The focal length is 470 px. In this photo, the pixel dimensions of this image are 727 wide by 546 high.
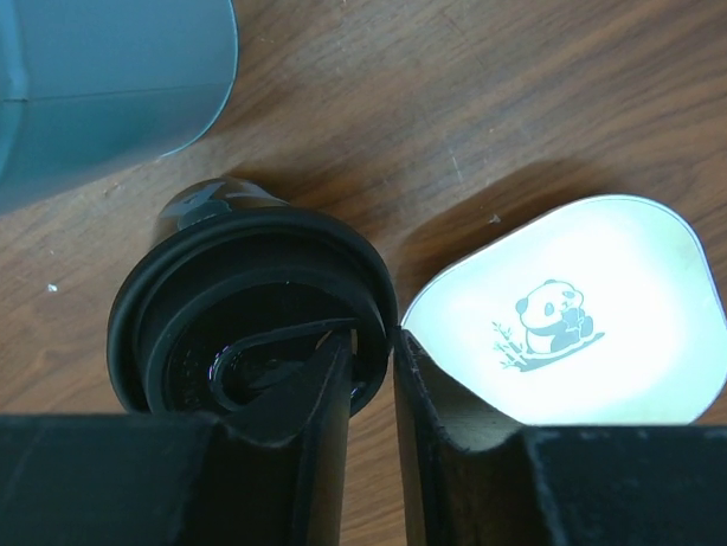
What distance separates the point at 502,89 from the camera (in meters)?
0.206

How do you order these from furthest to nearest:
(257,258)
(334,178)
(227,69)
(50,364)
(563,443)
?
(50,364), (334,178), (227,69), (257,258), (563,443)

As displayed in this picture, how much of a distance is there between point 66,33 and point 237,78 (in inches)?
4.87

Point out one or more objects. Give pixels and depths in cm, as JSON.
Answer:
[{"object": "little white panda-print dish", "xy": [579, 299], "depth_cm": 24.2}]

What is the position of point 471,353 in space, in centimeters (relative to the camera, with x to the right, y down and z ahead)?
(6.0, 4.4, 25.5)

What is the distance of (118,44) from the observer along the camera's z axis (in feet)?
0.358

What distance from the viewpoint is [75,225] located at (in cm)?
23.6

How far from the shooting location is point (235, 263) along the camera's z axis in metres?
0.126

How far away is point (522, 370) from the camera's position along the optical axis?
0.259m

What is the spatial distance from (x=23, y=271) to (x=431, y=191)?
216 mm

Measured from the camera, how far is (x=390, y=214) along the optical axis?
0.753 feet

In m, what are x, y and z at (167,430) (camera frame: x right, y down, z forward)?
(-0.014, 0.011, 0.033)

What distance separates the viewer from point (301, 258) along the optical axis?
12.8cm

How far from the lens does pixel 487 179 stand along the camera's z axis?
0.221 meters

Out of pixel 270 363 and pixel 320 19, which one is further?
pixel 320 19

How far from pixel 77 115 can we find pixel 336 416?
8.3cm

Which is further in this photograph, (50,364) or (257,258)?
(50,364)
